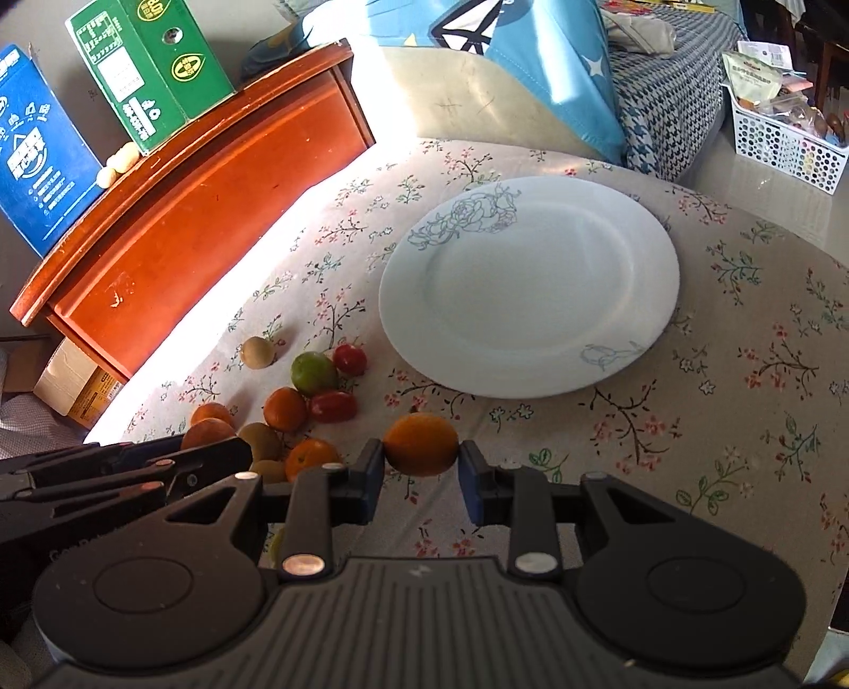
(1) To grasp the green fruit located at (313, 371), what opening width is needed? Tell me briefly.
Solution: Roughly 29 millimetres.
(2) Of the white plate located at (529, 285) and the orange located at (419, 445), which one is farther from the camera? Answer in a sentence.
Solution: I'd go with the white plate.
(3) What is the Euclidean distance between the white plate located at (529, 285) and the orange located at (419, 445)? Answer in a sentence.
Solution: It comes to 154 millimetres.
